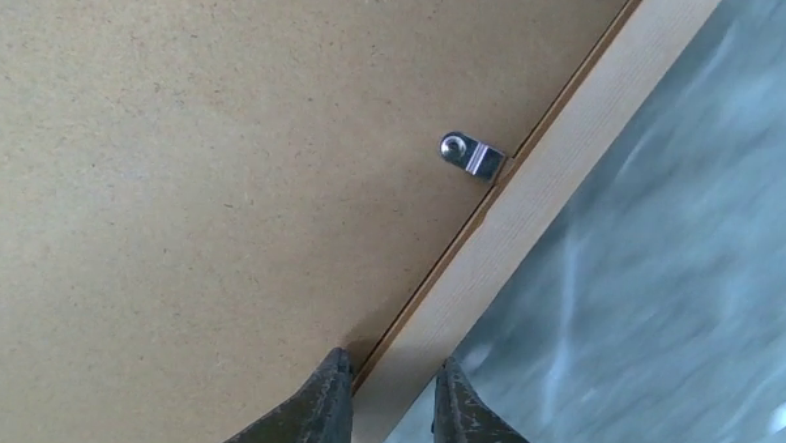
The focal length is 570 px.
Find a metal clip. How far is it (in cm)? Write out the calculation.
Position in the image: (464, 150)
Edges: (443, 139), (499, 170)
Size in the image = √((499 − 443)² + (170 − 139)²) = 64 px
Actual size ≈ 1.6 cm
Distance = focal length × actual size / size in the image = 570 × 1.6 / 64 = 14.2 cm
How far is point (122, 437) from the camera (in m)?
0.164
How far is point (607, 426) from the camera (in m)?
0.179
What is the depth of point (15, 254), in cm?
14.0
